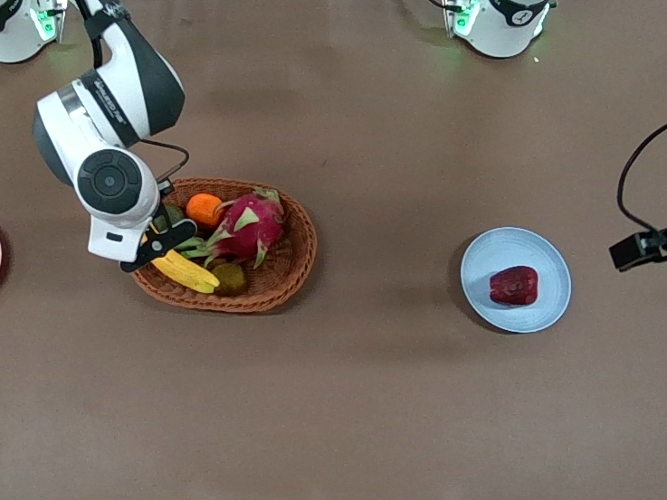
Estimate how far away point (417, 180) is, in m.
1.18
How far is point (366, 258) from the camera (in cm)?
112.2
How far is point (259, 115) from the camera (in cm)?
123.7
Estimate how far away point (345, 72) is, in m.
1.27
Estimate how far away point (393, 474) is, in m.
0.99
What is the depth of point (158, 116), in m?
0.69
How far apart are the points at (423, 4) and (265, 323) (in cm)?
80.7
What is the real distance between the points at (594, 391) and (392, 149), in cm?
56.7
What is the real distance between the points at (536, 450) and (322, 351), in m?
0.39
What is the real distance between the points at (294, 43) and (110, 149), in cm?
76.5
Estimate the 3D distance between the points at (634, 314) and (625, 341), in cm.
5.8
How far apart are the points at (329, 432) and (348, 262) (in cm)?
30.9
